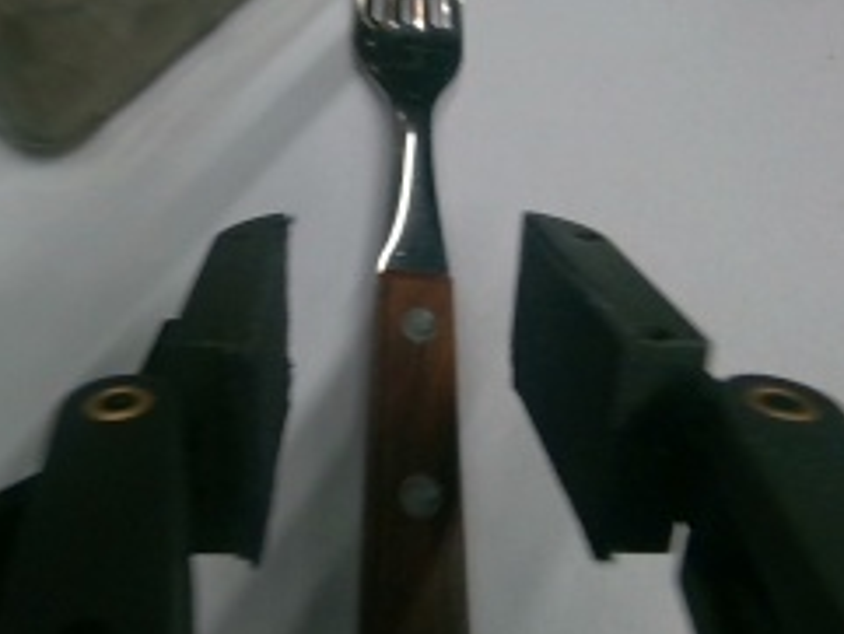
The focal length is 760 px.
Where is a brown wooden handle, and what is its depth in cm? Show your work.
Position in the image: (411, 471)
Endpoints: (369, 460), (457, 460)
Apparent size = 457 - 369 = 88 px
Actual size ≈ 1.3 cm
Depth = focal length * actual size / apparent size = 760 * 1.3 / 88 = 11.2 cm
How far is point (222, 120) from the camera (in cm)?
15.3
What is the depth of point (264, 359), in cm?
7.7
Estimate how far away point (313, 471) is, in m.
0.120
